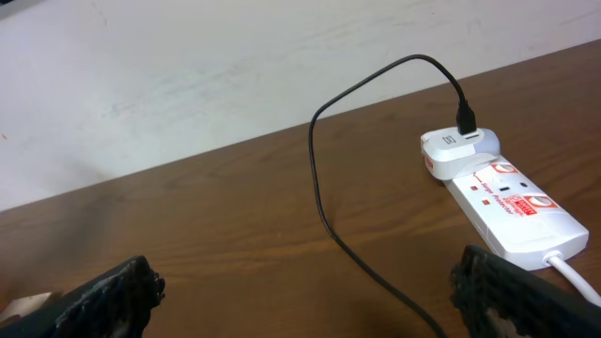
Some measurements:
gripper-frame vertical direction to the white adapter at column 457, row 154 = down
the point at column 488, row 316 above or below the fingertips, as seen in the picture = below
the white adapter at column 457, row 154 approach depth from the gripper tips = 20.9 cm
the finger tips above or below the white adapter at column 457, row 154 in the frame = below
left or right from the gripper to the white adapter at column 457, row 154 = right
